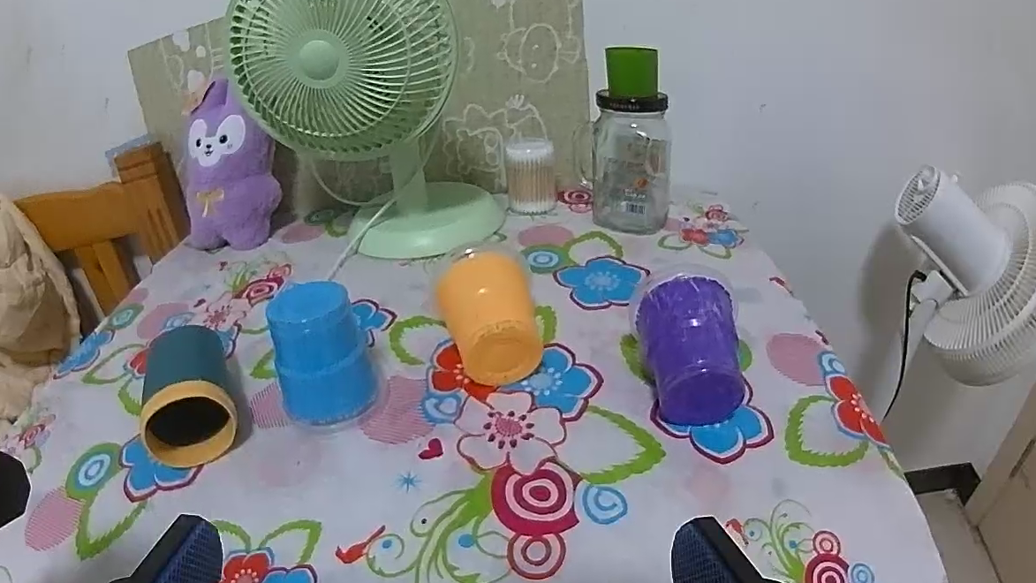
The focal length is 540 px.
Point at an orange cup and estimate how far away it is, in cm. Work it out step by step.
Pixel: (481, 293)
Opposite edges: (473, 249), (503, 383)
Apparent span = √((503 − 473)² + (383 − 249)²) = 137 px
True span ≈ 9.4 cm
Distance = focal length × true span / apparent span = 540 × 9.4 / 137 = 37.1 cm
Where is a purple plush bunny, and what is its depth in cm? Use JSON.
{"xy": [230, 190], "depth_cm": 58.7}
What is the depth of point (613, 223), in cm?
52.7
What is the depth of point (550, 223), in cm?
56.7
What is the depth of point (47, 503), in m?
0.32
